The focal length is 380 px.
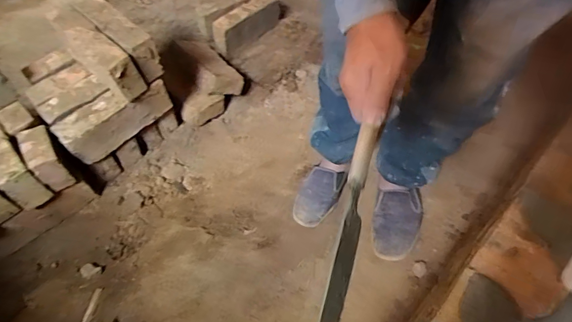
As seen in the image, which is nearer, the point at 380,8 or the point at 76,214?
the point at 380,8

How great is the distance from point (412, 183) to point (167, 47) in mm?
807

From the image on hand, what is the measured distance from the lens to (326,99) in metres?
0.836

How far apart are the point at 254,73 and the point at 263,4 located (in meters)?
0.246

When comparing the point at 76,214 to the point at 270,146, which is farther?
the point at 270,146

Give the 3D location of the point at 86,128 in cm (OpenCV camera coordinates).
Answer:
(-42.9, -7.1, 82.9)

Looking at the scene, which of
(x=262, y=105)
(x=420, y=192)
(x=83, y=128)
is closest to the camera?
(x=83, y=128)

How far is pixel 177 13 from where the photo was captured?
148.4cm

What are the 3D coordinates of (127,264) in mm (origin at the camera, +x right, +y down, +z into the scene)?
(-360, 234, 886)

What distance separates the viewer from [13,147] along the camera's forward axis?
2.605ft

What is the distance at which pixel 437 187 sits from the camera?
3.125 feet

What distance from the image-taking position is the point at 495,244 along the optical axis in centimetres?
52.1

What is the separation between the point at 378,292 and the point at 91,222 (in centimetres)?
69.5

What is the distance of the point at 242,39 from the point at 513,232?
1.018 meters

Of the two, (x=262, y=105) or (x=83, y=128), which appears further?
(x=262, y=105)

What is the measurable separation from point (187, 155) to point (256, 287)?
41.3 centimetres

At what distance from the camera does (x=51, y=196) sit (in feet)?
2.801

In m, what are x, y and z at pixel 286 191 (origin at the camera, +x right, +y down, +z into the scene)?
(0.001, 0.080, 1.022)

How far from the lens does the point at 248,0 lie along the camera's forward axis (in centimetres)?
126.6

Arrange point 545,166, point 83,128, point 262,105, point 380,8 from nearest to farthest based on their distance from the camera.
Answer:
point 380,8
point 545,166
point 83,128
point 262,105

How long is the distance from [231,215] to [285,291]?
242 mm

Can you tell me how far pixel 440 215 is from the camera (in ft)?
2.996

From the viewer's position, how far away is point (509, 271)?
0.500 meters
